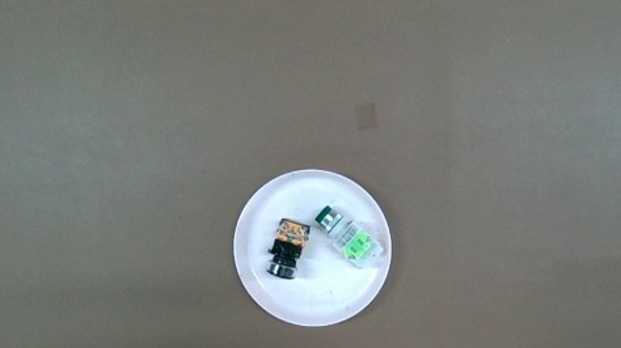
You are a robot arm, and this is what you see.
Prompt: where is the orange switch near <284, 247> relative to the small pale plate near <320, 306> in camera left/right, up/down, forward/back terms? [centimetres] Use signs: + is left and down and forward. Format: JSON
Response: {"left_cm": 3.8, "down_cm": -7.2, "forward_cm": -3.4}

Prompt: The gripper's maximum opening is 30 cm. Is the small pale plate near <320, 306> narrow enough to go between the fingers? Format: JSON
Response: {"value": true}

